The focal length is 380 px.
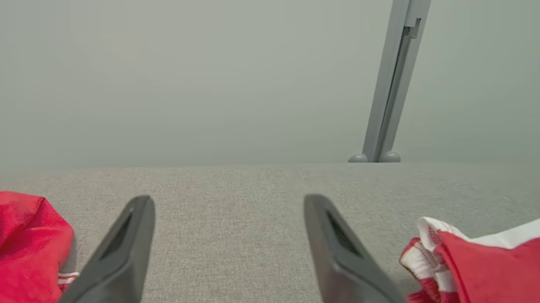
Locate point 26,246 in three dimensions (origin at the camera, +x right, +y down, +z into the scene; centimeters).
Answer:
(-17.6, 6.9, 25.3)

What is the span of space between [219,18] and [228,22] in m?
0.017

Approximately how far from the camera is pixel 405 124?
80.6 cm

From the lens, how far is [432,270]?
23.3 centimetres

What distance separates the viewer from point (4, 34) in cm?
61.2

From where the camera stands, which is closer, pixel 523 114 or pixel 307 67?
pixel 307 67

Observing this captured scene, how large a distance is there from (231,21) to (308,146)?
0.940 ft

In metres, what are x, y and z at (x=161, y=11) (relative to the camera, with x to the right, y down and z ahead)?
(-0.183, -0.236, 0.637)

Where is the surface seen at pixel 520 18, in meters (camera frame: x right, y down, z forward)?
(0.456, -0.243, 0.731)

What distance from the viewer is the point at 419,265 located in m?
0.236

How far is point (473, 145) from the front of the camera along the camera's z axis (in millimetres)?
843

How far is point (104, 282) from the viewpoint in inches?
2.78

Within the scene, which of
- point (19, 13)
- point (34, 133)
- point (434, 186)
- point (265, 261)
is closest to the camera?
point (265, 261)

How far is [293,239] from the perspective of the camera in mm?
321

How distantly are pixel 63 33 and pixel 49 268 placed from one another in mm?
530

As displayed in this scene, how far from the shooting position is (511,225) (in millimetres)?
359

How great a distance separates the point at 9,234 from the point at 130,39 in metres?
0.483

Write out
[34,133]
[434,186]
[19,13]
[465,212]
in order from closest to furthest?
[465,212]
[434,186]
[19,13]
[34,133]

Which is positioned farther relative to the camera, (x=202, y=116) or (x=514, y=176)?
(x=202, y=116)

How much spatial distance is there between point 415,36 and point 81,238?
2.167ft

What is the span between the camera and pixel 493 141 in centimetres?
84.5

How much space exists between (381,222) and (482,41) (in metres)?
0.559

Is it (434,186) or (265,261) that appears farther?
(434,186)
